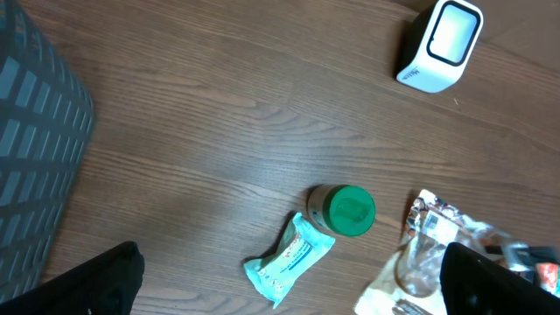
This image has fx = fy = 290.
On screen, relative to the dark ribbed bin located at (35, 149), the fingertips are lower.
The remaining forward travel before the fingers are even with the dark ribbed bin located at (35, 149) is 15.1 centimeters.
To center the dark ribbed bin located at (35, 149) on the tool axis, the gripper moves 21.3 centimeters to the left and 2.8 centimeters down.
